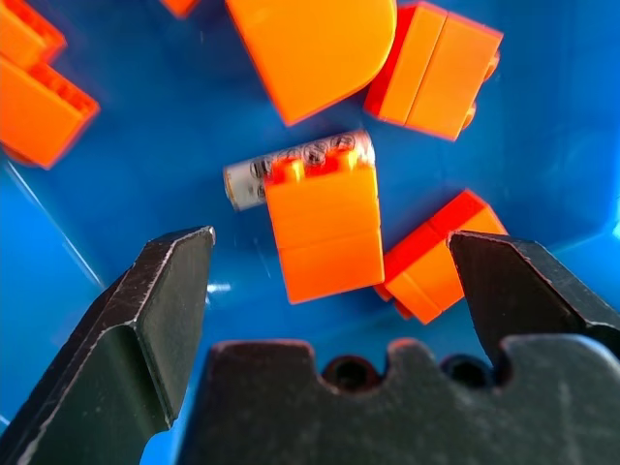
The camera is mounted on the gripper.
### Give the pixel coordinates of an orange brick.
[325, 228]

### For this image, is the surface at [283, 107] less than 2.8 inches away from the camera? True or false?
false

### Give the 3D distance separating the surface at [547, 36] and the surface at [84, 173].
about 6.2 inches

